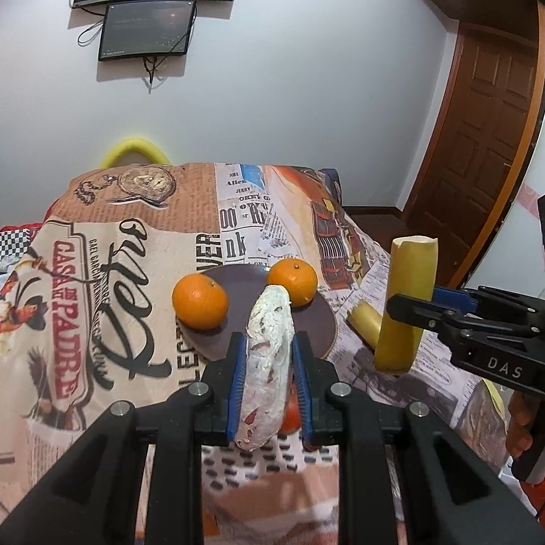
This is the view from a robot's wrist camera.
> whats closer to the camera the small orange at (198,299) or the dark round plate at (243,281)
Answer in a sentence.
In the comparison between the small orange at (198,299) and the dark round plate at (243,281), the closer to the camera is the small orange.
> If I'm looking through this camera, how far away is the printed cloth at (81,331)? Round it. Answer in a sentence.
In this image, the depth of the printed cloth at (81,331) is roughly 24 centimeters.
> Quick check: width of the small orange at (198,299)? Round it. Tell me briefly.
For the small orange at (198,299), the width is 6 centimeters.
